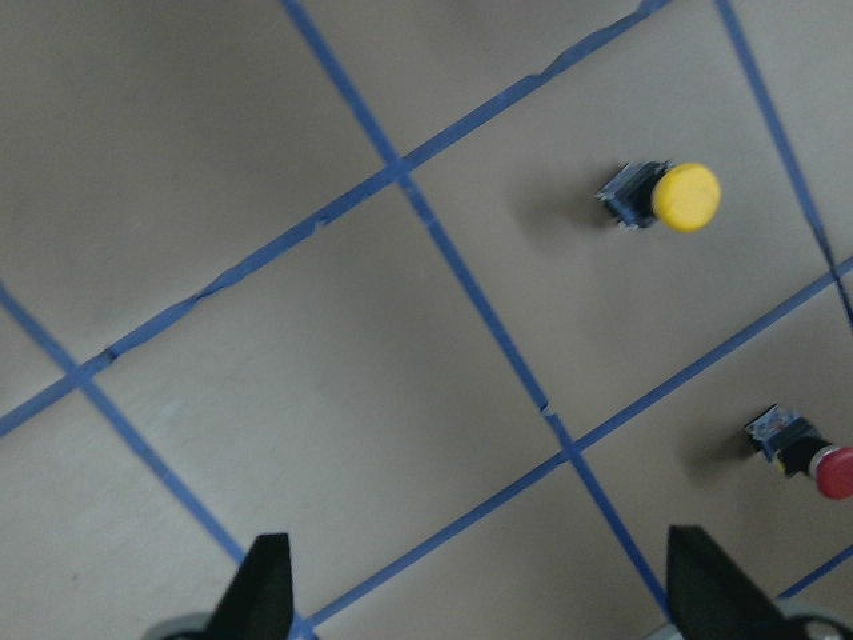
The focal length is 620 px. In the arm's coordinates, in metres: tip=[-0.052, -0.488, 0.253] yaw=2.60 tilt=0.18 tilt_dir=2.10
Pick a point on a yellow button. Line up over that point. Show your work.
Yellow button: pixel (685, 199)
Spot straight below the gripper: (387, 340)
Offset right in the picture ≈ 0.161 m
Offset up in the picture ≈ 0.090 m
Picture right, in the arm's axes = (cos(yaw), sin(yaw)) = (cos(2.60), sin(2.60)) = (-0.857, 0.516)
Picture up, in the arm's axes = (-sin(yaw), cos(yaw)) = (-0.516, -0.857)
Move = offset right × picture right + offset up × picture up = 0.161 × (-0.857, 0.516) + 0.090 × (-0.516, -0.857) = (-0.184, 0.006) m
New position = tip + move = (-0.052, -0.488) + (-0.184, 0.006) = (-0.236, -0.482) m
Length of the move = √((-0.184)² + 0.006²) = 0.184 m
Lined up before moving (within 0.02 m)? 0.184 ≥ 0.02, so no
